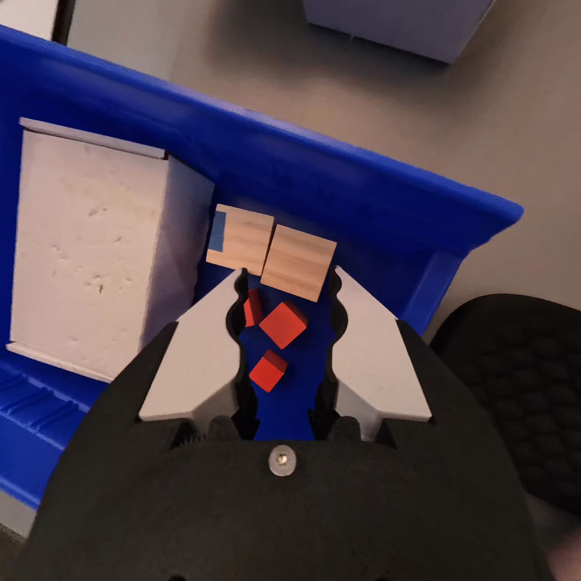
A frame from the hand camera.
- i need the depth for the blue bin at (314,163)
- 9.7 cm or so.
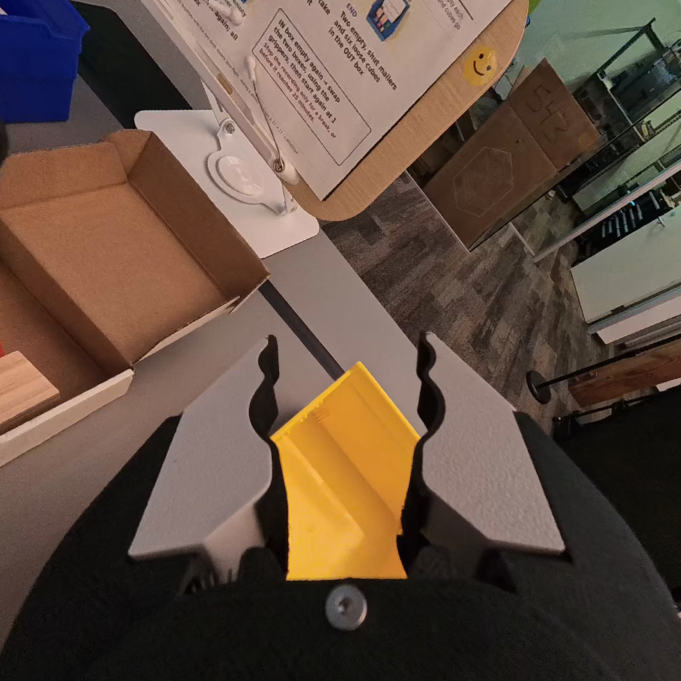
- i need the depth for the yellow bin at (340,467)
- 38.7 cm or so.
